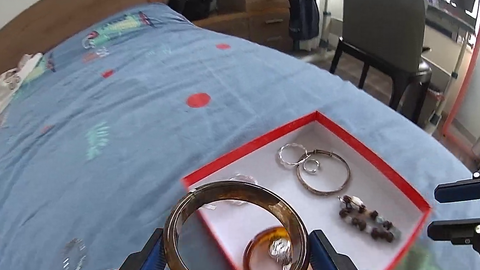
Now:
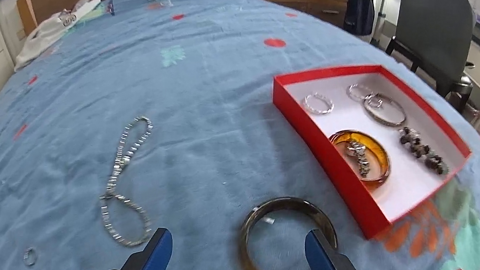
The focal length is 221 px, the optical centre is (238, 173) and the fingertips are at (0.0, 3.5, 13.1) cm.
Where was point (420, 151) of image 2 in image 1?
[365, 222]
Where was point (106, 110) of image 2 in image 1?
[44, 226]
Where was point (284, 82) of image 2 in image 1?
[195, 179]
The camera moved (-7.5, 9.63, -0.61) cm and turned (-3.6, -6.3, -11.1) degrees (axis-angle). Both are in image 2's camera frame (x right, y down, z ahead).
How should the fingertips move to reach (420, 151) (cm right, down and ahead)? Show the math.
Match in image 1: (365, 222)
Lens distortion: too large to triangulate
Depth by eye ≈ 20.2 cm
Right of the camera ≈ 22.5 cm
Down from the camera ≈ -2.7 cm
Offset = (right, down, depth) − fingertips = (22.5, -2.7, 20.2) − (0.0, 3.5, 13.1) = (22.5, -6.2, 7.1) cm
Between the fingers? no
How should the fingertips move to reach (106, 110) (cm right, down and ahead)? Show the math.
Match in image 1: (44, 226)
Lens distortion: too large to triangulate
Depth by eye ≈ 26.4 cm
Right of the camera ≈ -18.7 cm
Down from the camera ≈ -9.0 cm
Offset = (right, down, depth) − fingertips = (-18.7, -9.0, 26.4) − (0.0, 3.5, 13.1) = (-18.7, -12.5, 13.3) cm
Between the fingers? no
